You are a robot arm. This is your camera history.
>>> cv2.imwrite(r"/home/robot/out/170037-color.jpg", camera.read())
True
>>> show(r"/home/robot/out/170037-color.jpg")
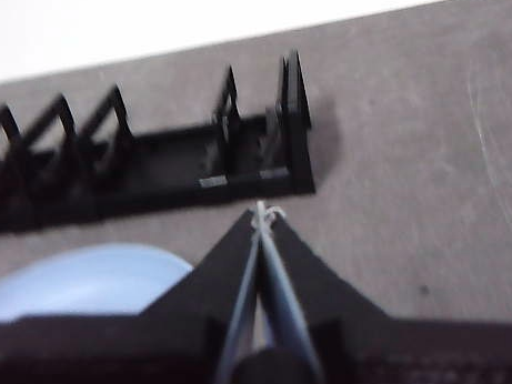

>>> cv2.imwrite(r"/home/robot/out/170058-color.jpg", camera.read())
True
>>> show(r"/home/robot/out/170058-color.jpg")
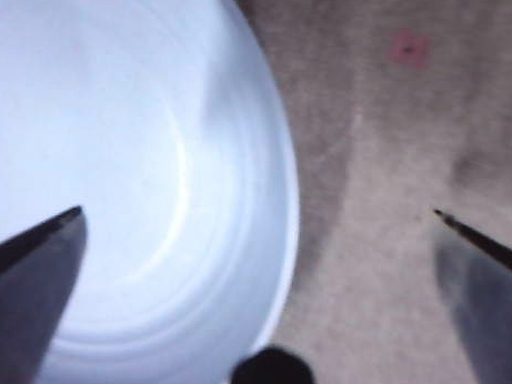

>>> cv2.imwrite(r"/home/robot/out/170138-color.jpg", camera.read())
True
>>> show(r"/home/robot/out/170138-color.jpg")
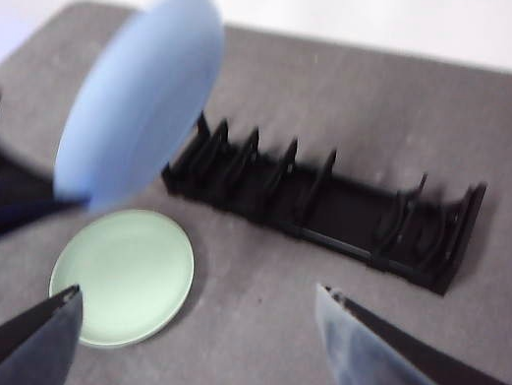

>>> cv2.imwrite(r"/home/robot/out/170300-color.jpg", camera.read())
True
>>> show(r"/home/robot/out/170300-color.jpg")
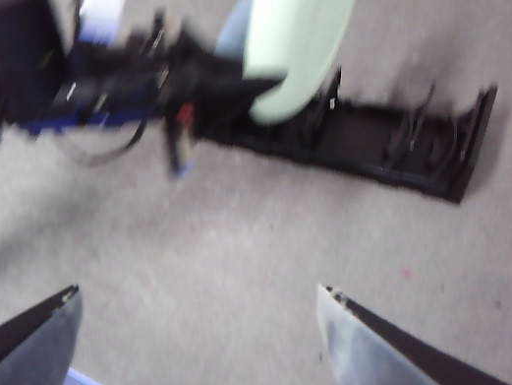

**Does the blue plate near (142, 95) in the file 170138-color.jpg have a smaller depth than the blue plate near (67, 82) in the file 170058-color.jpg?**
No.

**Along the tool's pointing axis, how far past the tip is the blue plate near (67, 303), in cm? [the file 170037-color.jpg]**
15 cm.

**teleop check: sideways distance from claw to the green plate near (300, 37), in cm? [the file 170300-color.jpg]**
Right by 8 cm.

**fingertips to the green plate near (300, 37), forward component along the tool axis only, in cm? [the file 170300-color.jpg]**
28 cm.

